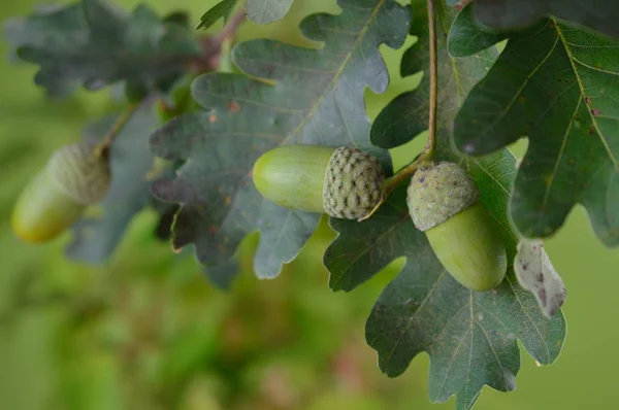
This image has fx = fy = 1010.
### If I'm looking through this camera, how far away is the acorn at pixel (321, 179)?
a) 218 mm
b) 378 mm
a

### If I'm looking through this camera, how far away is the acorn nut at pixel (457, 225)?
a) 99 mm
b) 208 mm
b

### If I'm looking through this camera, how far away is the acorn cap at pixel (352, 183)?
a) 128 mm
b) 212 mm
b

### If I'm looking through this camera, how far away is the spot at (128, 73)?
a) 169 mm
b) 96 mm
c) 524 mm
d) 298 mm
d

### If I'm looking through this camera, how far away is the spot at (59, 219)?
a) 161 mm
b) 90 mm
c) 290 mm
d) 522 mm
c

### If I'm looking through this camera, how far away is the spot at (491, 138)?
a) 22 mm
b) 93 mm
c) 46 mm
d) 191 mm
d

